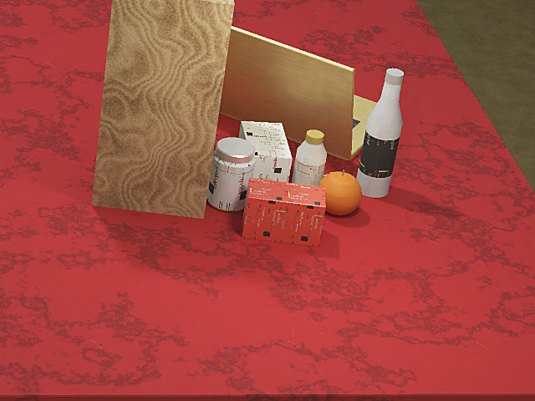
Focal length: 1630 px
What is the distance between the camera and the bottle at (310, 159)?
2.78 metres.
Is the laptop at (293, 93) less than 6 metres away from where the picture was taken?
Yes.
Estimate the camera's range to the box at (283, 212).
2.66 metres.
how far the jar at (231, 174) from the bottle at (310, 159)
0.16 metres.
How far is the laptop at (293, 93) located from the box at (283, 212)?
0.33 metres.
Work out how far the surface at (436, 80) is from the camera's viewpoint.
3.31 metres.
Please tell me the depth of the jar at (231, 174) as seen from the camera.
2.70 metres.
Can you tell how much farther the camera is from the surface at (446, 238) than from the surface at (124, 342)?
0.38 metres.
